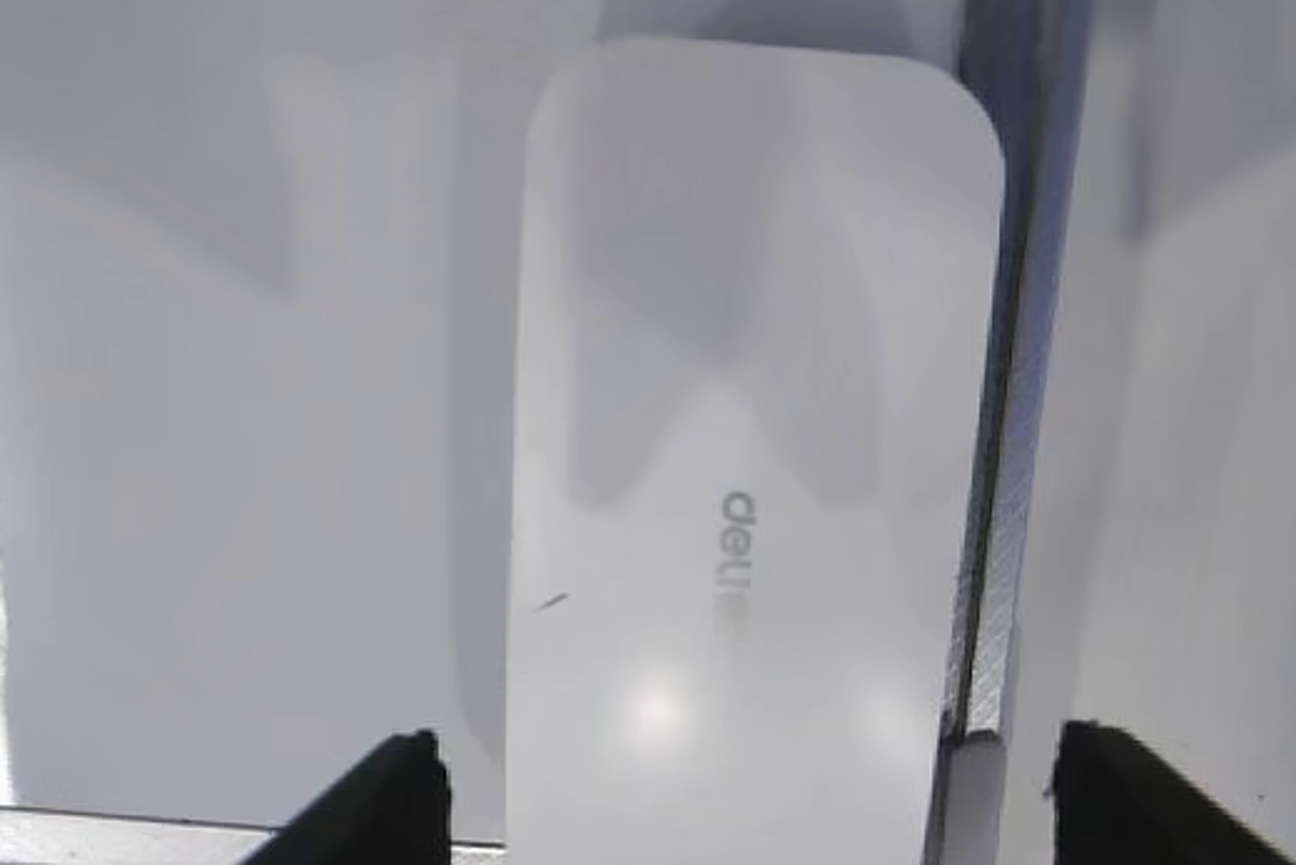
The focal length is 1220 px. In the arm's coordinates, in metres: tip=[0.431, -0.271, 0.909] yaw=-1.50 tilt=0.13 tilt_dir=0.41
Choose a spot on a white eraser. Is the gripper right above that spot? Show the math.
White eraser: at (743, 494)
Going straight down, the gripper lands at: (752, 636)
Error right in the picture ≈ -0.002 m
Error up in the picture ≈ 0.020 m
Picture right, in the arm's axes = (cos(yaw), sin(yaw)) = (cos(-1.50), sin(-1.50)) = (0.071, -0.997)
Picture up, in the arm's axes = (-sin(yaw), cos(yaw)) = (0.997, 0.071)
Move = error right · picture right + error up · picture up = -0.002 · (0.071, -0.997) + 0.020 · (0.997, 0.071) = (0.020, 0.003) m
Goal = tip + move = (0.431, -0.271) + (0.020, 0.003) = (0.451, -0.268) m
Length of the move = √(0.020² + 0.003²) = 0.02022 m
Lined up (within 0.02 m)? 0.02022 ≥ 0.02, so no
